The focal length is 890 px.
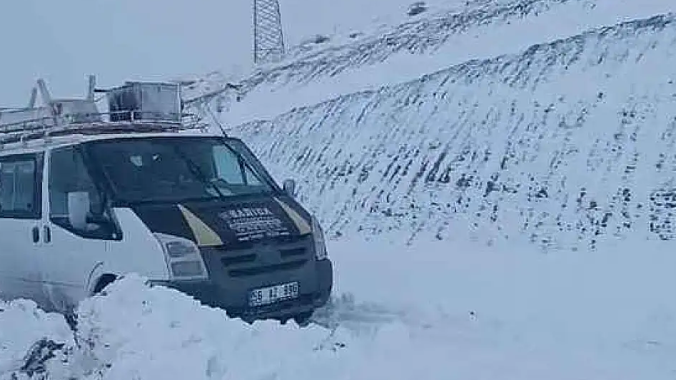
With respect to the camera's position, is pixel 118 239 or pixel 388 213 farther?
pixel 388 213

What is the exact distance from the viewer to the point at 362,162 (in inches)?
690

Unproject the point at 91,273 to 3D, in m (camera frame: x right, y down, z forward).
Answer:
(-2.13, 0.72, 7.65)

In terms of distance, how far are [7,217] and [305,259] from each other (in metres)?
3.20

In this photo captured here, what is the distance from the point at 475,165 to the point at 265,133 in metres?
7.89

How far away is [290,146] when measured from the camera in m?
20.3

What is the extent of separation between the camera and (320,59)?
2713cm

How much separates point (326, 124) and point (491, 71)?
160 inches

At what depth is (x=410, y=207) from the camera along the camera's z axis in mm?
15012

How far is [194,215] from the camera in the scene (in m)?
7.42

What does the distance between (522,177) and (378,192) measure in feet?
9.38

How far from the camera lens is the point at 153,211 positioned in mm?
7399

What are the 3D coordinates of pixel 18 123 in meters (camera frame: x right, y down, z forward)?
(-3.37, -0.70, 9.35)

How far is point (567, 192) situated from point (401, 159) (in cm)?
428

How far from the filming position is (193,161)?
8.30 m

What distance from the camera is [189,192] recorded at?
7871 mm

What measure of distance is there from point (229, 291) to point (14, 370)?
1.75 m

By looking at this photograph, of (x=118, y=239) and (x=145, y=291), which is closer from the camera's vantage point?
(x=145, y=291)

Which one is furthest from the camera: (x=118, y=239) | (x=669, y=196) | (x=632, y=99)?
(x=632, y=99)

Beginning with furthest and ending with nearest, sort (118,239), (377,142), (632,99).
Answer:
(377,142) → (632,99) → (118,239)

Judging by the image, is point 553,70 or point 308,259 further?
point 553,70

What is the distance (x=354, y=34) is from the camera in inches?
1185

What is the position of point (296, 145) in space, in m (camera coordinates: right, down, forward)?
(-0.94, -1.01, 20.16)
